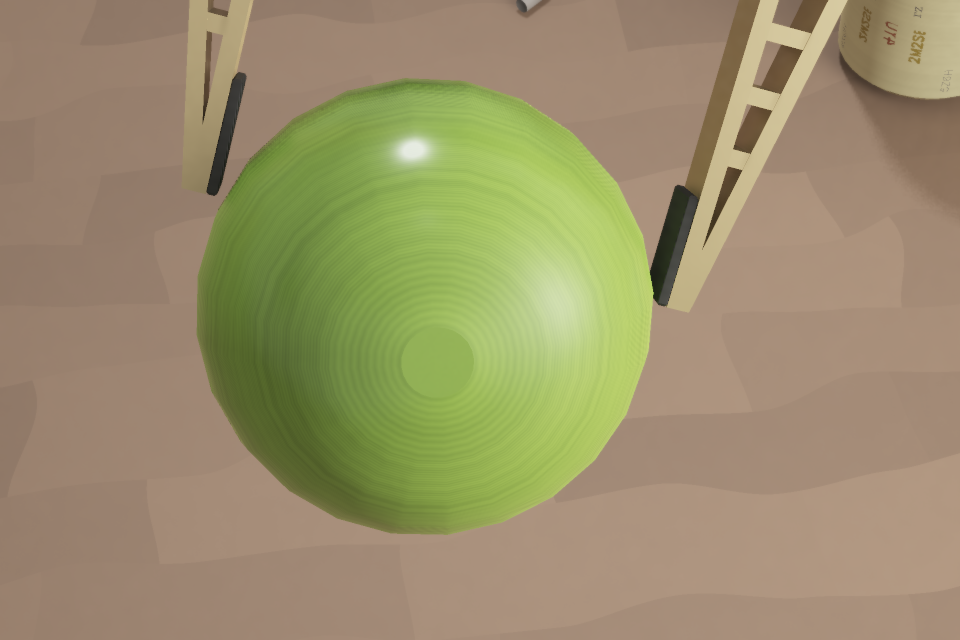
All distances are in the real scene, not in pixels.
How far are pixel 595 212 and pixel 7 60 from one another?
49.3 centimetres

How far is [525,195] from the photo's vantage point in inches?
10.50

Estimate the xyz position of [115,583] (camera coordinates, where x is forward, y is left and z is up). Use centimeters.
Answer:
(53.0, 11.7, -8.5)

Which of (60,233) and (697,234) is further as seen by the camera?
(60,233)

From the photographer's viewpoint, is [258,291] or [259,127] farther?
[259,127]

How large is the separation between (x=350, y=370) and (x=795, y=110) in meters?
0.43

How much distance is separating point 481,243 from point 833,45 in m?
0.46

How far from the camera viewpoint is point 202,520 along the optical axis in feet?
1.79

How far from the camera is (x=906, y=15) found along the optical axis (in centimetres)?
62.8

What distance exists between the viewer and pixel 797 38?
11.41 inches

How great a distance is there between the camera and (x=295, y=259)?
26.4 cm

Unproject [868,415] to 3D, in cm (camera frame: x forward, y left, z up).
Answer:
(56.0, -13.2, -3.2)

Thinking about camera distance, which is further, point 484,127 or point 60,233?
point 60,233

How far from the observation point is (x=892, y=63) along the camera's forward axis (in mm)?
647

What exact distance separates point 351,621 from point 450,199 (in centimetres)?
28.1

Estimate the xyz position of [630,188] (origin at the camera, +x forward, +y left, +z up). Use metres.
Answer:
(0.637, -0.058, 0.051)

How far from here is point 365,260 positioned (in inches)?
10.25

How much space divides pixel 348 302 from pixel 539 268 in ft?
0.10

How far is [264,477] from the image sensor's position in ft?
1.82

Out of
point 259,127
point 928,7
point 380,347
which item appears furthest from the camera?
point 259,127

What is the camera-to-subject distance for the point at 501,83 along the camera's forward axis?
2.232 feet

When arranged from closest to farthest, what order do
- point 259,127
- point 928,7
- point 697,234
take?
point 697,234 → point 928,7 → point 259,127

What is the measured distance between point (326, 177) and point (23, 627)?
306mm
